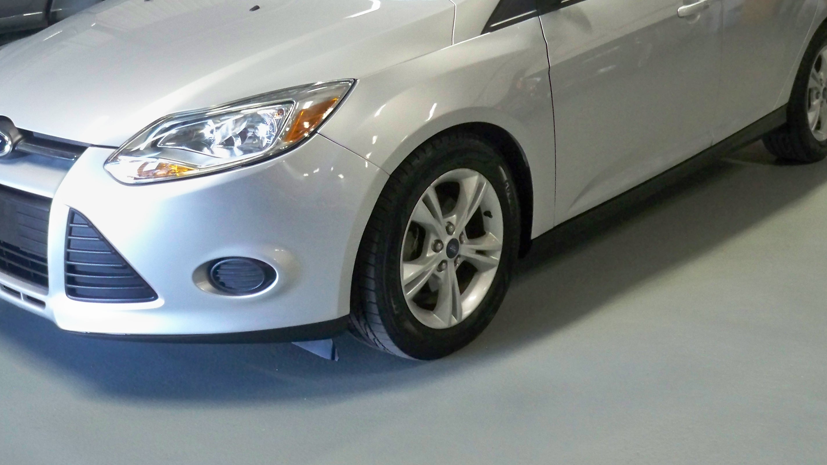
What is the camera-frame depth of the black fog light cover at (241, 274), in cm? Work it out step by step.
Edges: (208, 275), (275, 275)
True span across the line of sight ≈ 16.1 cm
Apparent span = 275 − 208 = 67 px
Focal length ≈ 1070 px
Distance from the camera = focal length × true span ÷ apparent span = 1070 × 16.1 ÷ 67 = 257.1 cm
